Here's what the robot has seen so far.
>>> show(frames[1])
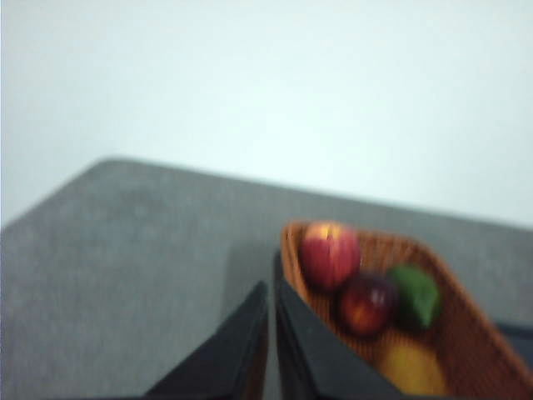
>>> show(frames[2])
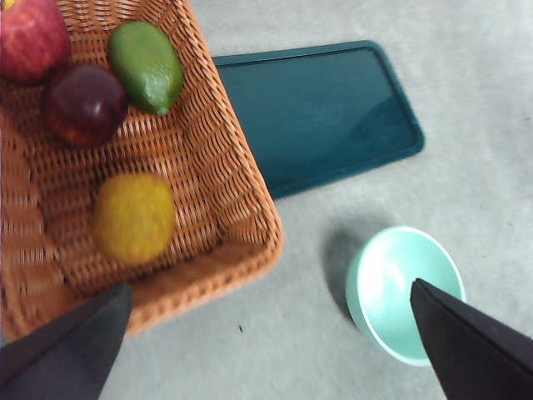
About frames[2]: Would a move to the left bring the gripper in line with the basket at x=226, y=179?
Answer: Yes
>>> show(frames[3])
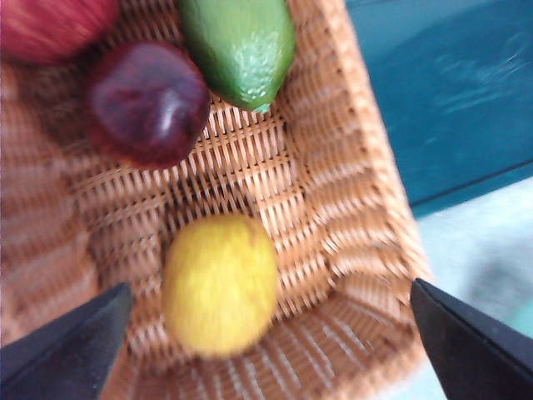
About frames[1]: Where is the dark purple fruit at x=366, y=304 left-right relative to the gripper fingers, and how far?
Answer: Right: 88 mm
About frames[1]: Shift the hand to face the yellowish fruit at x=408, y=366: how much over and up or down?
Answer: Right: 103 mm, down: 151 mm
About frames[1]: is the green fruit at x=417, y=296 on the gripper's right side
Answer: Yes
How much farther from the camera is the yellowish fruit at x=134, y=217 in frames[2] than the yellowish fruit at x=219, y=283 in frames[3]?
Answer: 97 mm
